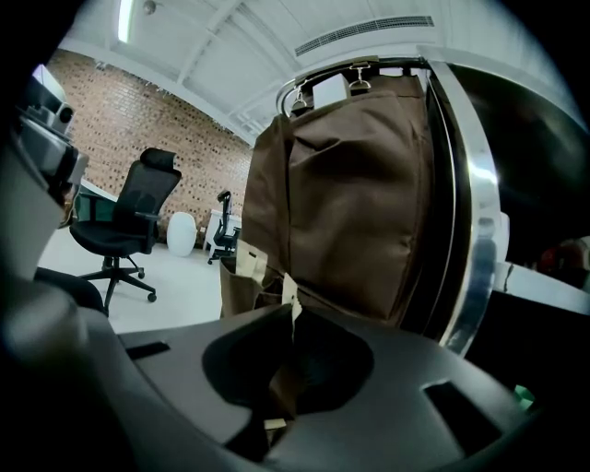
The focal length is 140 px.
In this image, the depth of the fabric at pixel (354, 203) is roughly 9.6 centimeters.
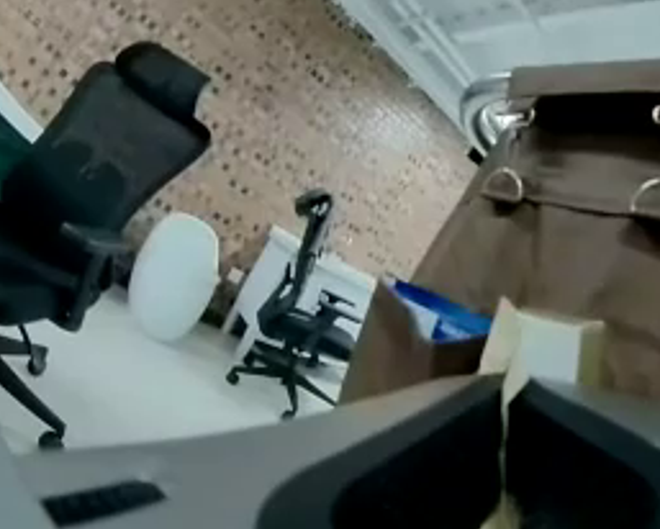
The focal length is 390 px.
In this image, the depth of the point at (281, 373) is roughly 231.1 centimeters.
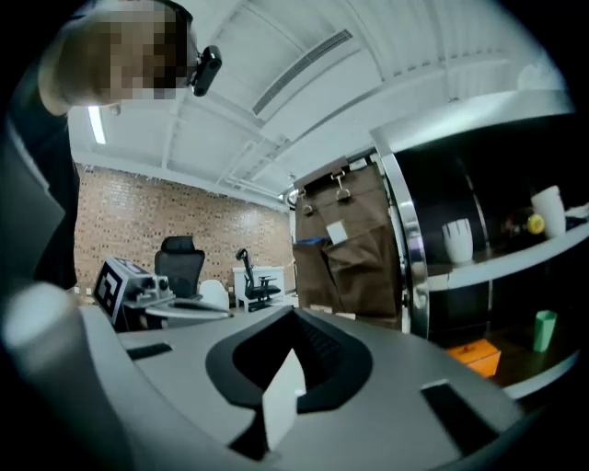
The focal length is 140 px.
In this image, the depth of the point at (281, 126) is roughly 153.8 centimeters.
